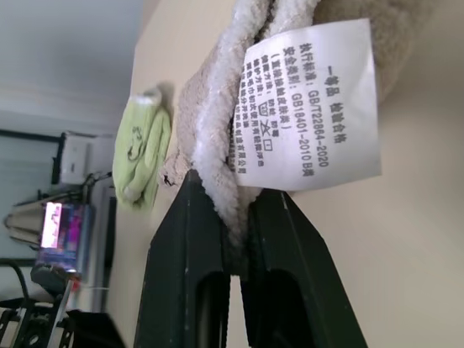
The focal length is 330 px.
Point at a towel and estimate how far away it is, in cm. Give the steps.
Pixel: (143, 137)
Opposite edges: (126, 205), (155, 89)
Apparent size = √((155 - 126)² + (205 - 89)²) = 120 px
Physical size ≈ 16.7 cm
Distance from the camera = focal length × physical size / apparent size = 330 × 16.7 / 120 = 45.9 cm
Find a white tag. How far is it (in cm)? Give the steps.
Pixel: (306, 124)
Opposite edges: (294, 31), (307, 188)
Apparent size = √((307 - 294)² + (188 - 31)²) = 158 px
Physical size ≈ 2.9 cm
Distance from the camera = focal length × physical size / apparent size = 330 × 2.9 / 158 = 6.1 cm
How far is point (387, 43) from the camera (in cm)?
7.5
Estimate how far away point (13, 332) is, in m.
0.266
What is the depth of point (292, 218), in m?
0.065
